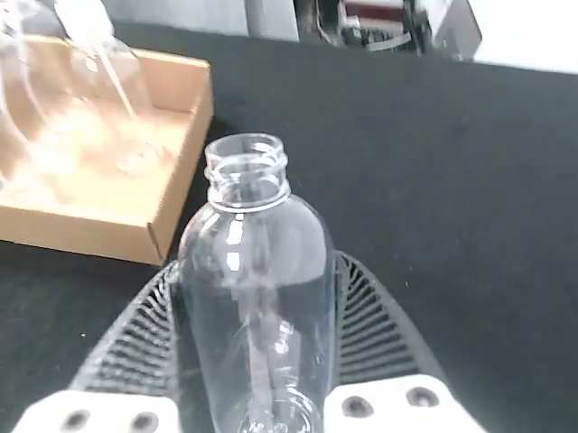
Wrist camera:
which one is more distant the spot at [140, 160] or the spot at [439, 405]
The spot at [140, 160].
which one is more distant the spot at [132, 24] or the spot at [410, 255]
The spot at [132, 24].
which one is more distant the spot at [394, 70] or the spot at [111, 267]
The spot at [394, 70].
How distant is the spot at [140, 160] from the spot at [410, 255]? Roughly is fine. Say it as you would aloud.
Twenty-one centimetres.
Estimate the camera's range to the spot at [403, 363]. Roughly is fine. Say it as you would aloud.
Nine centimetres.
How much distance lies between the spot at [111, 267] and the spot at [132, 24], point to point? Roughly is fine. Say it as you would aloud.
Twenty-eight centimetres.
